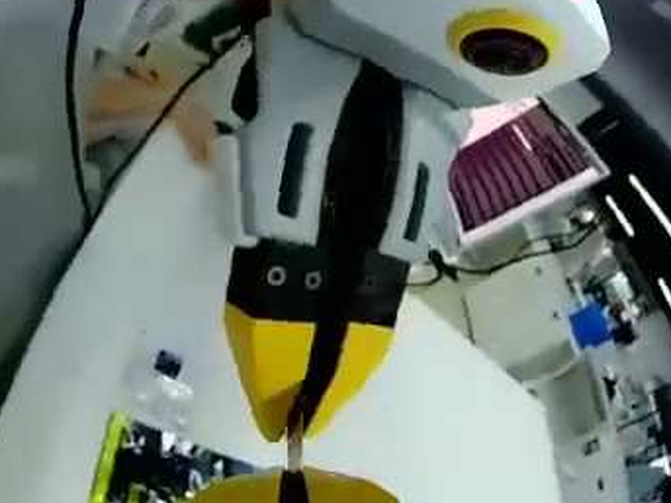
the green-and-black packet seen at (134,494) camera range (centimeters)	22.4
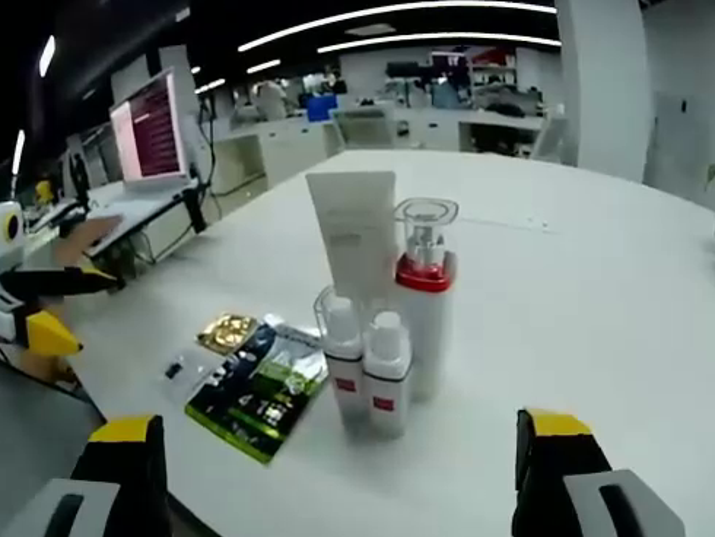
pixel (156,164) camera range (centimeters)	55.0
